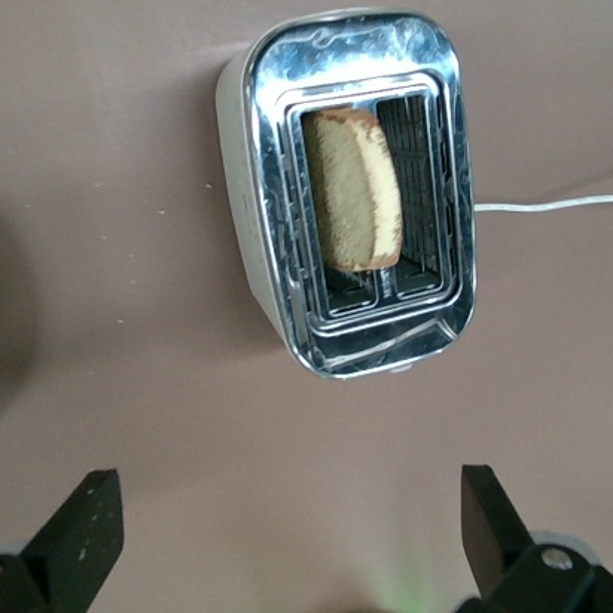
[request] lateral delta fingertips to the toaster
[inches] Return JSON. Positive means right.
[reply] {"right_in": 1.0}
[request] For a student exercise: find the displacement, in the gripper frame, from the fingertips to the bread. [inches] Return JSON. Use signs: + is right and down and forward.
[reply] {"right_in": 1.0, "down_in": -3.3, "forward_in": 8.0}
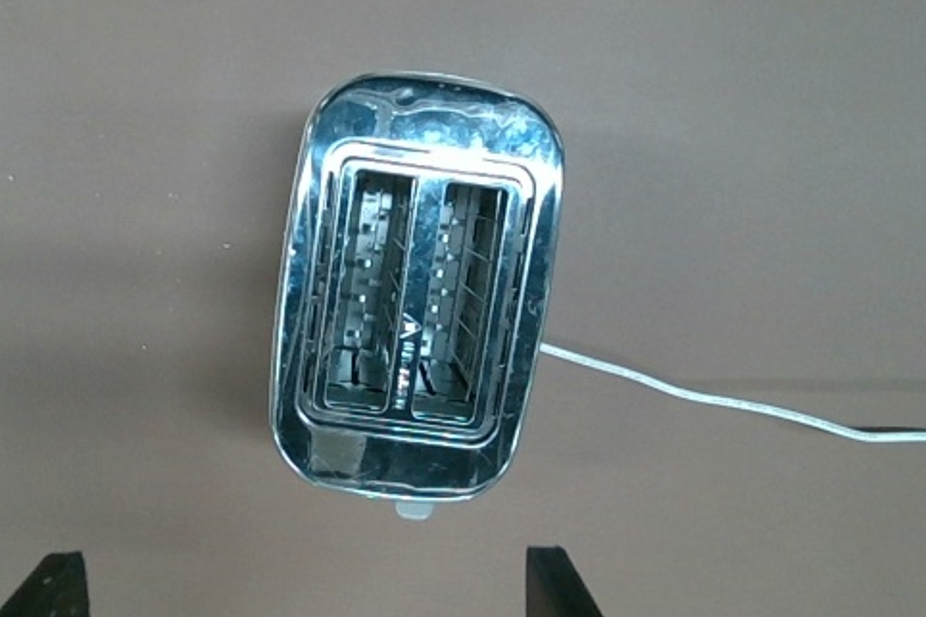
[request] lateral delta fingertips to the toaster
[inches] Return JSON. Positive means right.
[reply] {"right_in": 2.0}
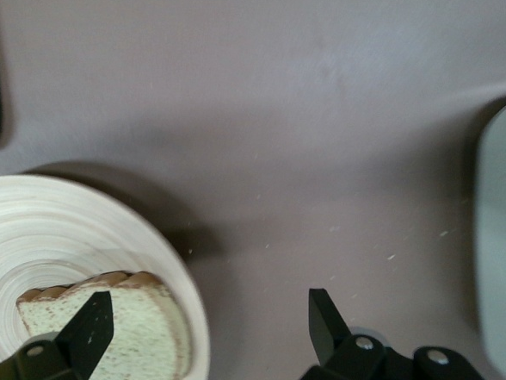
[request] lateral delta fingertips to the plate near (41, 225)
[inches] Return JSON. Count right as positive.
[reply] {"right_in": -6.0}
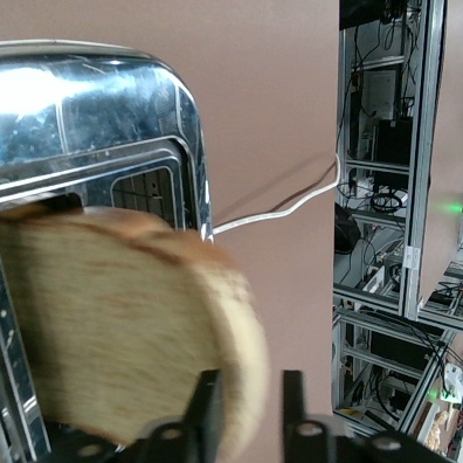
[request] lateral delta fingertips to the bread near (117, 322)
[inches] Return JSON. Use signs: + is right.
[reply] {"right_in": -2.1}
